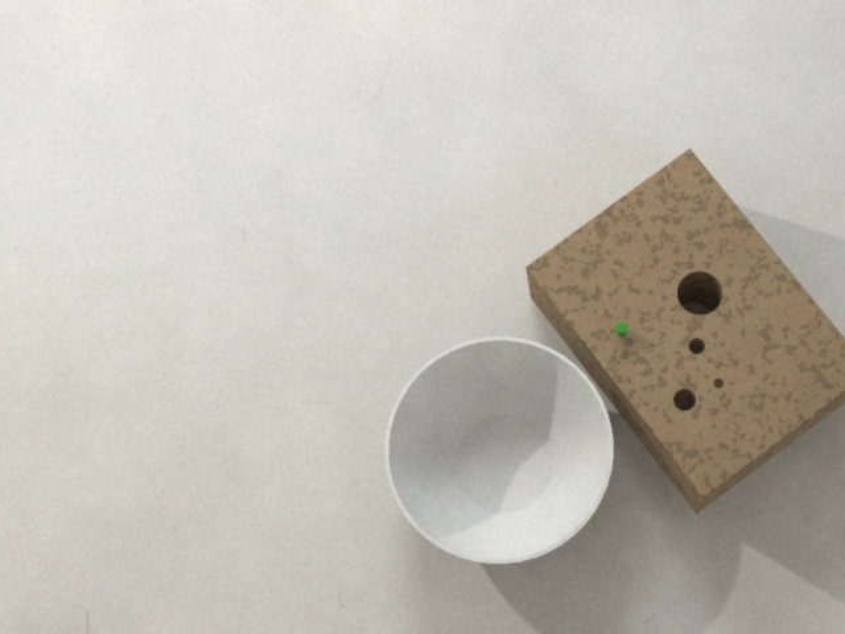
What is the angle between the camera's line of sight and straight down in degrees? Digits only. 15
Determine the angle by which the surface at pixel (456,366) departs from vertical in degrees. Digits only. 22
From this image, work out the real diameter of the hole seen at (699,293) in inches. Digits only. 0.8
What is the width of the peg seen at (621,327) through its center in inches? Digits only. 0.2
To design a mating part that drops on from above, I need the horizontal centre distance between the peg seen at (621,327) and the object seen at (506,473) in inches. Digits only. 3.0
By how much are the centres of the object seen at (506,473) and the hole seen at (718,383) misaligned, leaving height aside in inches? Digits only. 4.1
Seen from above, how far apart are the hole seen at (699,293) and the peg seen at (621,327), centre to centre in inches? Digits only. 1.6
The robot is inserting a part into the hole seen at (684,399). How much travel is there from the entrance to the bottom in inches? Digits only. 0.6
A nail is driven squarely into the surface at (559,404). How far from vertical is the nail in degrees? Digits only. 51
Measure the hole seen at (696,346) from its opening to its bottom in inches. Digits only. 0.5
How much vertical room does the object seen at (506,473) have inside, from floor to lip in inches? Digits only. 1.8
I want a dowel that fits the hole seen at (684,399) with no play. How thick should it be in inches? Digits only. 0.4
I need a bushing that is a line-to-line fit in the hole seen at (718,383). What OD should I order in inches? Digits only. 0.2
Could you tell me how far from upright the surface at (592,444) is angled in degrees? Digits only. 31
